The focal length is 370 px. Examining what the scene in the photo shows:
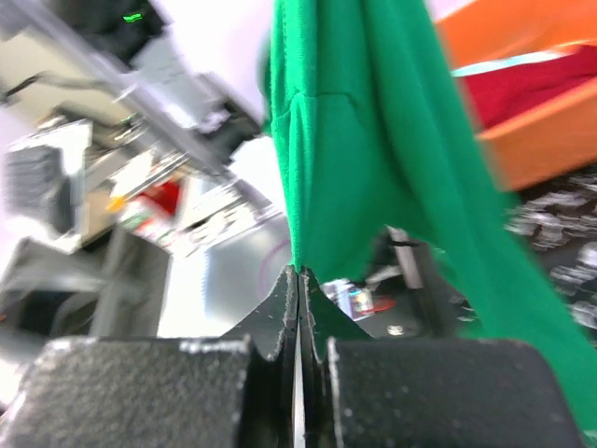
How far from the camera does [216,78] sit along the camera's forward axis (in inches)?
22.32

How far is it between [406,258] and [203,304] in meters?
0.46

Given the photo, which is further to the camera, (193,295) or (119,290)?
(119,290)

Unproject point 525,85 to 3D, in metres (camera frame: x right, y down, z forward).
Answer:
(0.337, -0.215, 0.546)

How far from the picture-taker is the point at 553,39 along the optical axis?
0.59m

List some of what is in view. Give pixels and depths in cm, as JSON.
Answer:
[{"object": "basket", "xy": [522, 149], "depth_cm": 44.2}, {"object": "dark red garment", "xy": [535, 89], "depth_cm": 53.3}]

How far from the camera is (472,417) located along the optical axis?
30 mm

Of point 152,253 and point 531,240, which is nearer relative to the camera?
point 531,240

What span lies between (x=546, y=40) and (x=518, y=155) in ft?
0.95

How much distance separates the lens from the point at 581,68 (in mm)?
515

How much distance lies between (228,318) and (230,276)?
9.9 cm

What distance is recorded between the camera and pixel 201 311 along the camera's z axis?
31.30 inches

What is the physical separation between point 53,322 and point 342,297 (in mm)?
2421

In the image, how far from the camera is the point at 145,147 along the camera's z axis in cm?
71.8

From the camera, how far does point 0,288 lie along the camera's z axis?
212.1 cm

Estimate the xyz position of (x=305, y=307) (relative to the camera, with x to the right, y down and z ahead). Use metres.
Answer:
(0.001, 0.022, 0.102)

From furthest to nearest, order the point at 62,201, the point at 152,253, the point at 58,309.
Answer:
the point at 152,253 → the point at 58,309 → the point at 62,201

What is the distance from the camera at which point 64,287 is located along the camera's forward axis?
7.589ft
